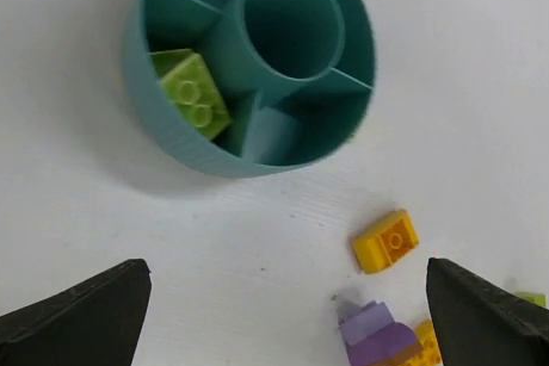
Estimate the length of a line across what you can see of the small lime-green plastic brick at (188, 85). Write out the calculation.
Actual size ≈ 5.3 cm
Endpoints: (172, 52), (214, 137)
Apparent size = √((214 − 172)² + (137 − 52)²) = 95 px
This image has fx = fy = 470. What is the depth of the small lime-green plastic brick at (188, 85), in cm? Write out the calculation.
Depth = focal length × actual size / apparent size = 470 × 5.3 / 95 = 26.2 cm
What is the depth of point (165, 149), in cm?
30.0
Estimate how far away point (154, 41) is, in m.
0.284
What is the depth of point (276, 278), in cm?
36.7
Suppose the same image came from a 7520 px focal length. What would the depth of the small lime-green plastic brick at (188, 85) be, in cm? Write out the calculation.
Depth = focal length × actual size / apparent size = 7520 × 5.3 / 95 = 419.5 cm
